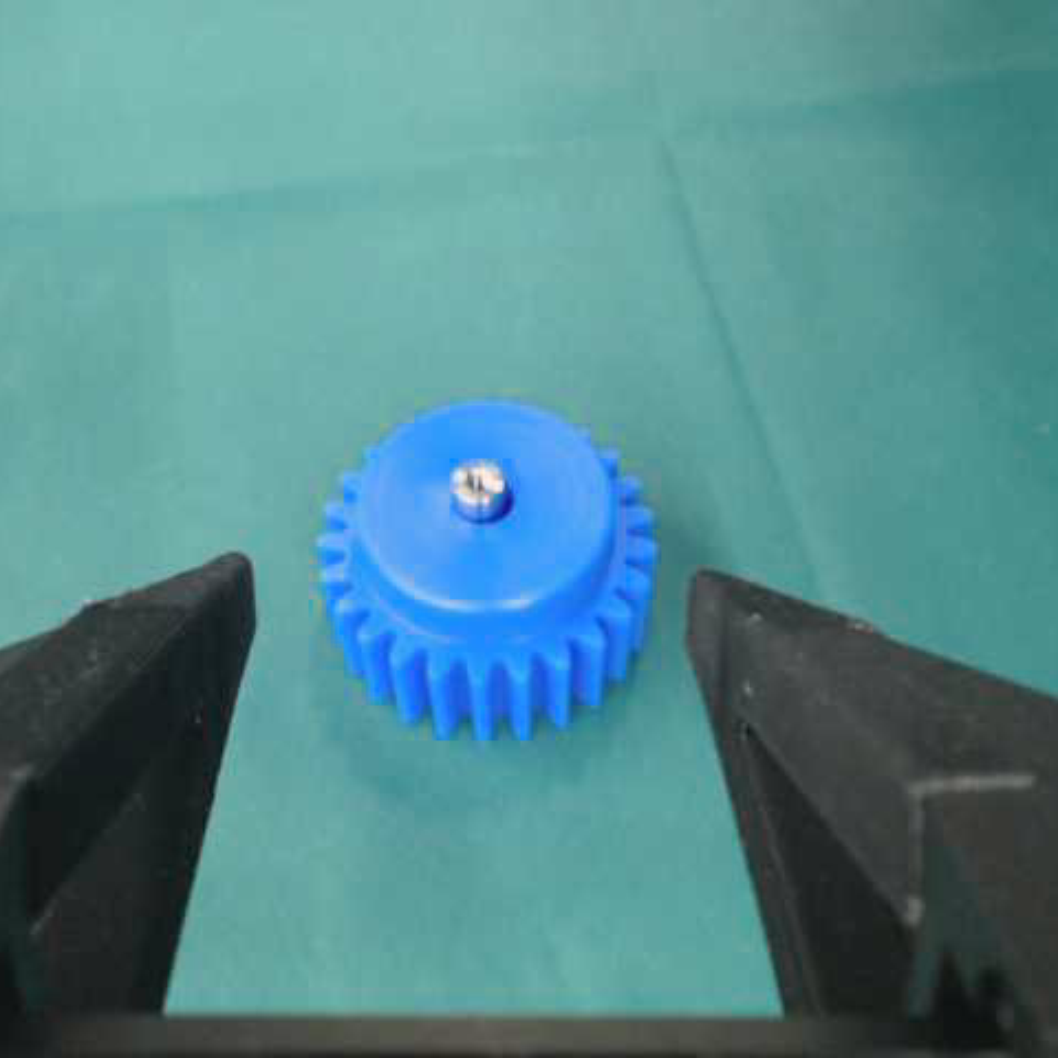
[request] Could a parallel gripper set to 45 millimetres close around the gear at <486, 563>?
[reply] No.
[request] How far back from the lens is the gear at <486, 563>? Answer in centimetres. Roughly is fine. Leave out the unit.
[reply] 31
